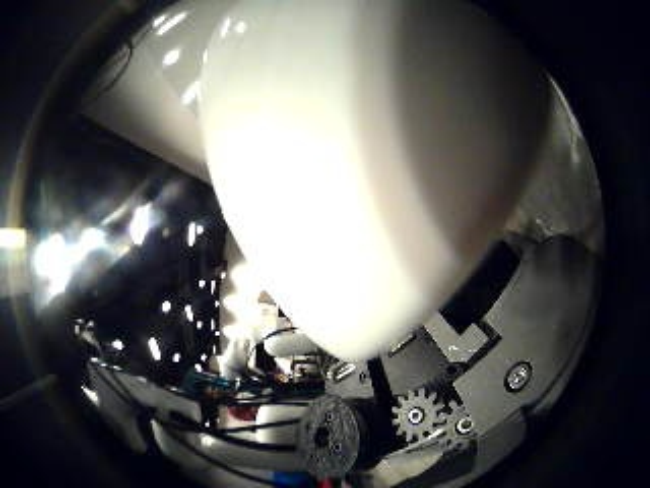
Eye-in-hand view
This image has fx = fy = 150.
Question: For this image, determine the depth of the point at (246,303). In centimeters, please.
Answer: 491.6 cm.

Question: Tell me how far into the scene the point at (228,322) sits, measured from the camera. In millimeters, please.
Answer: 4697 mm.

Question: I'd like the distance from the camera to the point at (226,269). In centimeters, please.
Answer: 489.8 cm.

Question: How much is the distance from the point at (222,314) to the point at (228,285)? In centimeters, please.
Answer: 114.7 cm.

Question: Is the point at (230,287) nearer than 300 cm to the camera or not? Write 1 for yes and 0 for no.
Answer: 0

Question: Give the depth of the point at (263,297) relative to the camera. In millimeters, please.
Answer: 5038 mm.

